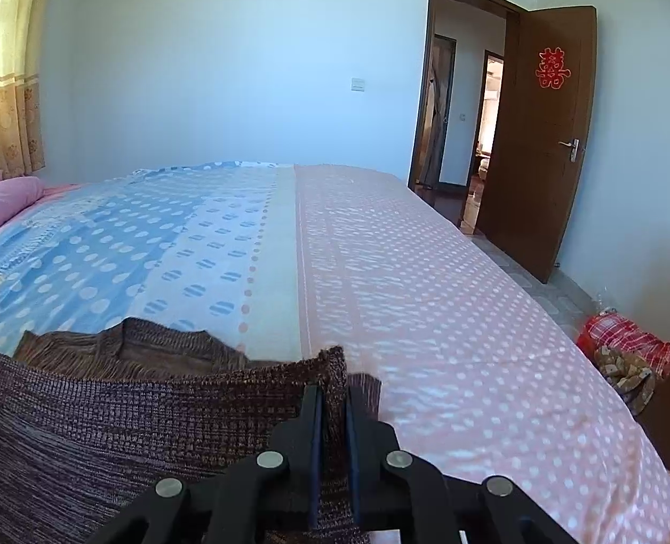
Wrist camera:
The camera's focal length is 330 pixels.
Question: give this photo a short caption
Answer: robot gripper holding a knitted garment over a bed

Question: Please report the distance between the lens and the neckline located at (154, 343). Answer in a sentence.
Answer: Along the camera's viewing axis, the neckline located at (154, 343) is 30.9 centimeters out.

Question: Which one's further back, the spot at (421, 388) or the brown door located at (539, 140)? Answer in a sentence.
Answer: Ranking the spot at (421, 388) and the brown door located at (539, 140) by depth, the farther comes out as the brown door located at (539, 140).

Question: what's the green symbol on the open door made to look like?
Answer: the symbol on the door is actually red, and it looks like a chinese character.

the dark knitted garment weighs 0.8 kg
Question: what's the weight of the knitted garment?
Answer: 0.8 kg

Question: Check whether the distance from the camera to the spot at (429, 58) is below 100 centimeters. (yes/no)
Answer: no

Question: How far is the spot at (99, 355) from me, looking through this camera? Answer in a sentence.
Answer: The spot at (99, 355) sits 27.6 centimeters from the camera.

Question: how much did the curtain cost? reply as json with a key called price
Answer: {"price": "can't tell from the photo"}

